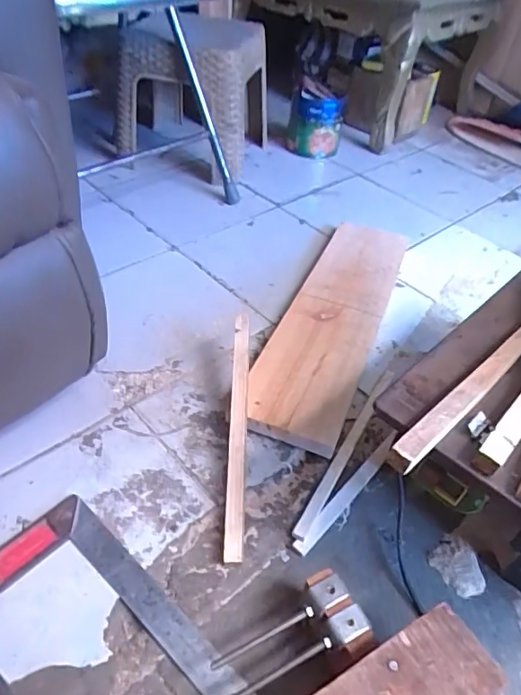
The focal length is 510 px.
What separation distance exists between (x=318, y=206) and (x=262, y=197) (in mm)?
139

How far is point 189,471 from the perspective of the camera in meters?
0.670

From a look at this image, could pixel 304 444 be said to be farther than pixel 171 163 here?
No

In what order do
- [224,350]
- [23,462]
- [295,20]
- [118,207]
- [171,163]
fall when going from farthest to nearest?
[295,20] → [171,163] → [118,207] → [224,350] → [23,462]

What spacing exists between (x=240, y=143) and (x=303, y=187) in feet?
0.627

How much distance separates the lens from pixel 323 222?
3.814 feet

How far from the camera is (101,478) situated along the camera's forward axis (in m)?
0.653

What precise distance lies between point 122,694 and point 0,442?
1.160 feet

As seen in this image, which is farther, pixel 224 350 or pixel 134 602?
pixel 224 350

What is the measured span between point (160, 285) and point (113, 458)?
383 millimetres

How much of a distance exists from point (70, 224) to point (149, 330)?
34.3 centimetres

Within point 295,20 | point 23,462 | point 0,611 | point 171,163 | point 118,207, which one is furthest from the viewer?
point 295,20

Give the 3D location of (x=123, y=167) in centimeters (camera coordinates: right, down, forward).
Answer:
(-33.0, -43.4, 121.7)

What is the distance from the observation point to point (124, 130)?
1205mm

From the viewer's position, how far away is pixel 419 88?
1.553 m

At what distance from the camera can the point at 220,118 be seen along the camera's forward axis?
118.7cm

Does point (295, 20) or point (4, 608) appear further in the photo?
point (295, 20)

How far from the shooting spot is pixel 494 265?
1.102m

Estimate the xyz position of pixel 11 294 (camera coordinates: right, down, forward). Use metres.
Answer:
(-0.258, -0.054, 0.523)

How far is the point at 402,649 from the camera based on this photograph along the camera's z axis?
447 millimetres

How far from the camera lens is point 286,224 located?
114.1 centimetres

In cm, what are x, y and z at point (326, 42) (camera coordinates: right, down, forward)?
(23.9, -110.5, 183.1)

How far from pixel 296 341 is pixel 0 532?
1.623ft
